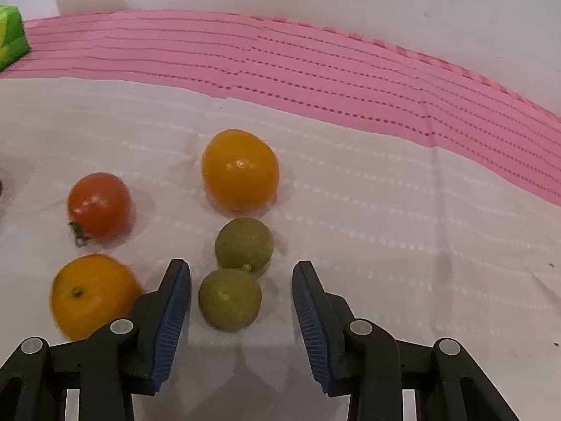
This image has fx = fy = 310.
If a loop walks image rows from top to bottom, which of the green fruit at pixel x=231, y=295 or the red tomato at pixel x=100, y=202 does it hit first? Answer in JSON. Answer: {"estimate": "the red tomato"}
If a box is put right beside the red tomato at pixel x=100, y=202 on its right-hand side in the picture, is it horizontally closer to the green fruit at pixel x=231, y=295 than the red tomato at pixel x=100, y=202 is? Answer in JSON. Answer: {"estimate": "yes"}
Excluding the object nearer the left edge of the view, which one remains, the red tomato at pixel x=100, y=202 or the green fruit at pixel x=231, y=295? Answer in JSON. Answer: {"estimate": "the green fruit"}
